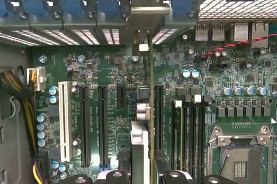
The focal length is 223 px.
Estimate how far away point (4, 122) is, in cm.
19.4
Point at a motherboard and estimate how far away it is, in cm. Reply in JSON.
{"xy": [117, 70], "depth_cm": 24.5}
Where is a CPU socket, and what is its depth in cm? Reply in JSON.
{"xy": [238, 166], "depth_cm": 25.4}
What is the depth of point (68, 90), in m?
0.24
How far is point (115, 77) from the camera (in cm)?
24.5
